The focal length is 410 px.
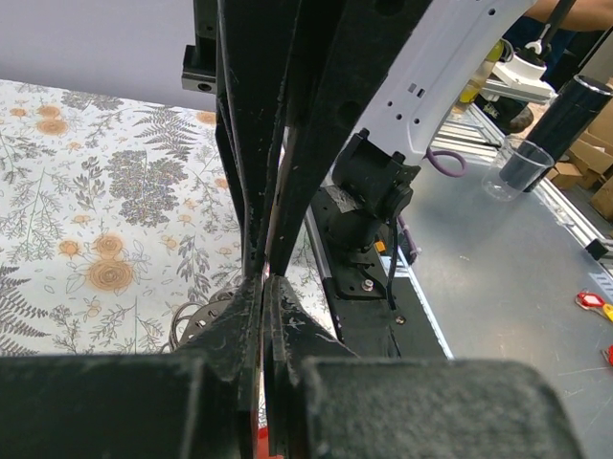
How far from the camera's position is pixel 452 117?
1.02 metres

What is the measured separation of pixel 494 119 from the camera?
4.660ft

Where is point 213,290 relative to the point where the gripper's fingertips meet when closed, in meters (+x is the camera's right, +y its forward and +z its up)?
(-0.086, 0.284, -0.045)

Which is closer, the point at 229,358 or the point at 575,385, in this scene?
the point at 229,358

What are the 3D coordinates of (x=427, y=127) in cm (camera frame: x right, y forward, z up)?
(12.3, 43.2, 10.4)

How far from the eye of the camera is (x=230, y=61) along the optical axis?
0.364ft

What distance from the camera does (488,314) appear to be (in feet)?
1.77

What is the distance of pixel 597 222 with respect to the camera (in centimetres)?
292.5

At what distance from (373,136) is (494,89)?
1.02 m

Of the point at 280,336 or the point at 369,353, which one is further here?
the point at 369,353

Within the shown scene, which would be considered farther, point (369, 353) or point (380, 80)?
point (369, 353)

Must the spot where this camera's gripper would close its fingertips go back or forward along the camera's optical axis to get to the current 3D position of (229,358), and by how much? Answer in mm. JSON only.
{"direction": "back", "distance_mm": 74}

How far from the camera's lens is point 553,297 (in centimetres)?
61.1

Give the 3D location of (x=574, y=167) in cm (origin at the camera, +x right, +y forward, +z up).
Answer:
(203.7, 329.7, 47.1)

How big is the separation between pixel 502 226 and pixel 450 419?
0.75 meters

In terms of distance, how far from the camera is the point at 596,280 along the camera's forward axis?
67.8 cm

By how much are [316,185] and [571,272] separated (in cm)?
67.9

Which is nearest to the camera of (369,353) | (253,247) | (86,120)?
(253,247)

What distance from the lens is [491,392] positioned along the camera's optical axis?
0.107ft

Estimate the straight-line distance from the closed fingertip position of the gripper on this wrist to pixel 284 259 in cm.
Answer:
1.2

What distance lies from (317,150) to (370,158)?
1.079 feet

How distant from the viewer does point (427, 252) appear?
59.6cm

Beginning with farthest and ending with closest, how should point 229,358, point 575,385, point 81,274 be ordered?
point 575,385 > point 81,274 > point 229,358

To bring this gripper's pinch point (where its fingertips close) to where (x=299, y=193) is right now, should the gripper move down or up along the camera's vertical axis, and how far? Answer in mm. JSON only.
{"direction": "up", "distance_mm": 32}

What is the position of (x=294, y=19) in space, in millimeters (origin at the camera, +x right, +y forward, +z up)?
(-3, 104, 53)

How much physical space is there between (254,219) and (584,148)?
12.564ft

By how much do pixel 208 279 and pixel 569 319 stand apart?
489mm
